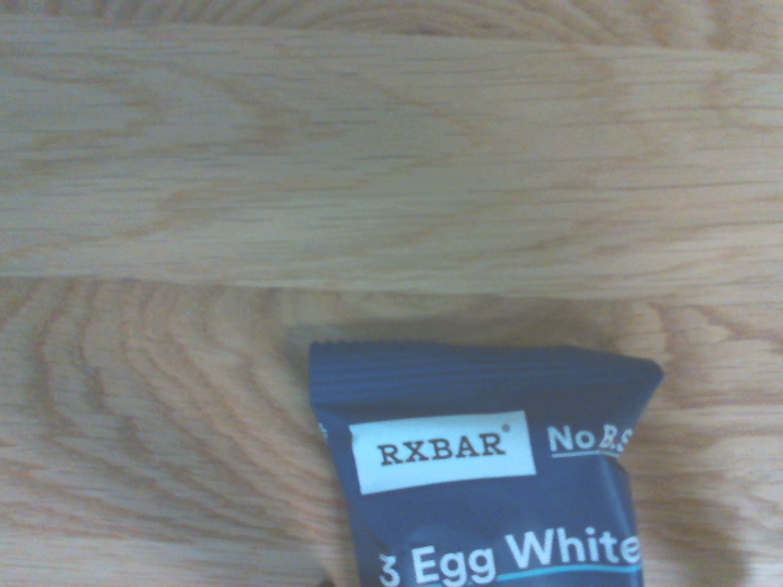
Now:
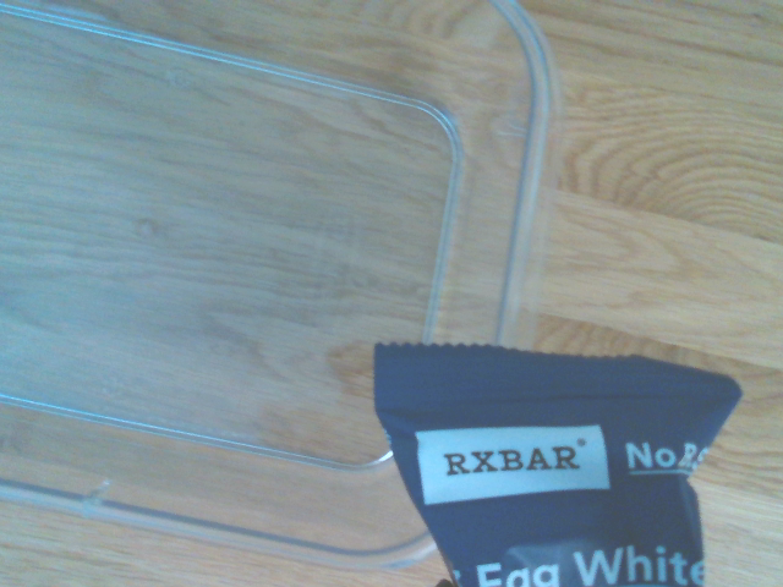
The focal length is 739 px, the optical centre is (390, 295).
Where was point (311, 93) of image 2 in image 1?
out of view
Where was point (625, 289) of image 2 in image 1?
[154, 192]
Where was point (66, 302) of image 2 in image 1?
out of view
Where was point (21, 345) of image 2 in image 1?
out of view
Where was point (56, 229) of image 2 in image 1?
out of view
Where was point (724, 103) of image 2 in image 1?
out of view
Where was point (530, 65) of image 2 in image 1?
out of view
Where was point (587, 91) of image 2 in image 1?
out of view
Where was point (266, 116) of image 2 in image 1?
out of view
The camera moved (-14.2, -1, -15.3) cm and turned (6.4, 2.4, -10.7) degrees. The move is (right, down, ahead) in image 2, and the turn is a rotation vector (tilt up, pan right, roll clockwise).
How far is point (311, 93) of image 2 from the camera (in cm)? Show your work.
In image 1: out of view, so can't triangulate
Depth by eye ≈ 29.5 cm
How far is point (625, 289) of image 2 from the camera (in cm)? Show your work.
In image 1: (154, 192)
Lens distortion: small
With the camera's turn undone = (154, 192) rotated by (-6.4, -2.4, 10.7) degrees = (138, 229)
Disparity in x = 138 − 625 = -487 px
Pixels from centre = 138 − 390 = -252 px
Depth = (focal length × move right − pixels from centre × move ahead) / disparity = (739 × (-14.2) − (-252) × (-15.3)) / (-487) = (-10493.8 − 3855.6) / (-487) = -14349.4 / (-487) = 29.5 cm
